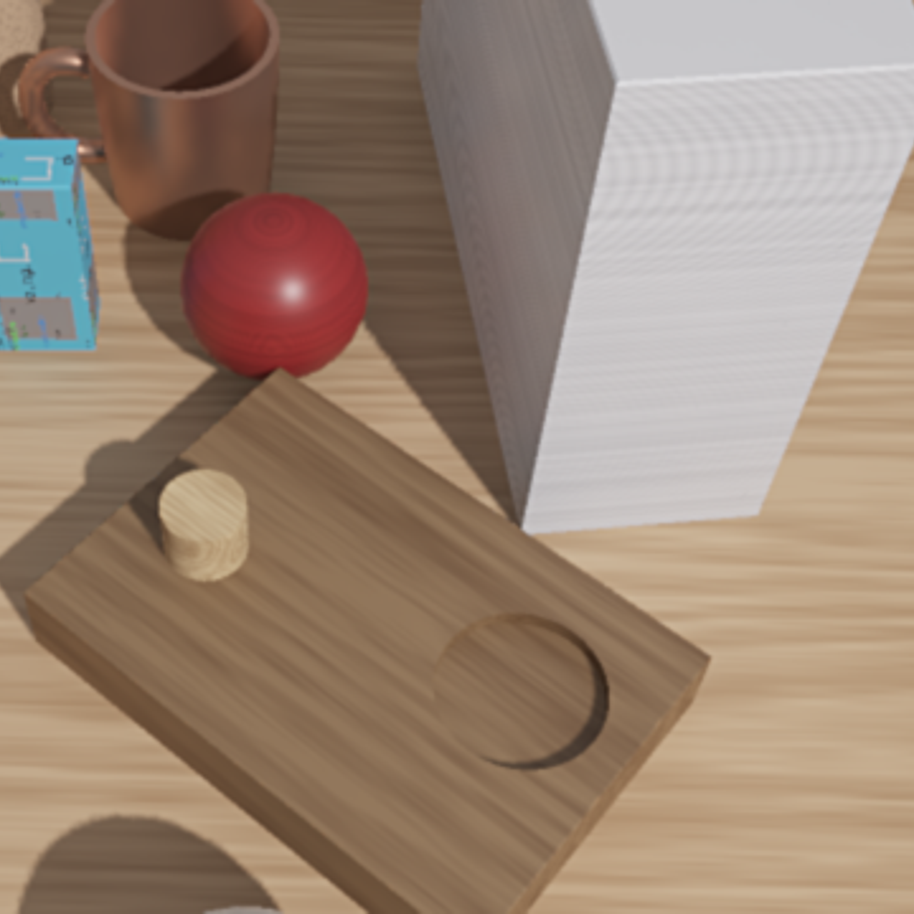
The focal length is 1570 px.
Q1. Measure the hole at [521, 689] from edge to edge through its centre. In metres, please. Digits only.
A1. 0.053

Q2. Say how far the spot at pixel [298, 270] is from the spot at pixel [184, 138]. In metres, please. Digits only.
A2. 0.080

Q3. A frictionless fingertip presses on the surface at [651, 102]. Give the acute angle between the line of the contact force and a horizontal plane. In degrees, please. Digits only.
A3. 0

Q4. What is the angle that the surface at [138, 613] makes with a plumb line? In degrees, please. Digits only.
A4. 90

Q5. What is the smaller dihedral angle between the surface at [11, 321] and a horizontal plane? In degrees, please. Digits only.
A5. 90

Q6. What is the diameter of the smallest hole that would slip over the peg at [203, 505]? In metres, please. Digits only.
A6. 0.027

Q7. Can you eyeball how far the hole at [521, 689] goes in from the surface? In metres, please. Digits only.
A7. 0.006

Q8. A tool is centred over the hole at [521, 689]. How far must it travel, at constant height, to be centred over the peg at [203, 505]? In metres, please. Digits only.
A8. 0.108

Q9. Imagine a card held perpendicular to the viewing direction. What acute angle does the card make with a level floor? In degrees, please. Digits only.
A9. 37

